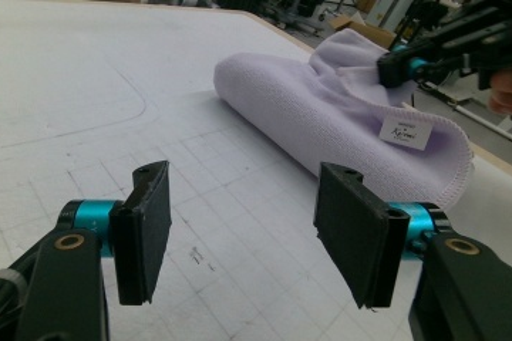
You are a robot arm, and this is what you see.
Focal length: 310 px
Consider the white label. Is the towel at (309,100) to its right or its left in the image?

left

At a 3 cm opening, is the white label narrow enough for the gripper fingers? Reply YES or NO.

YES

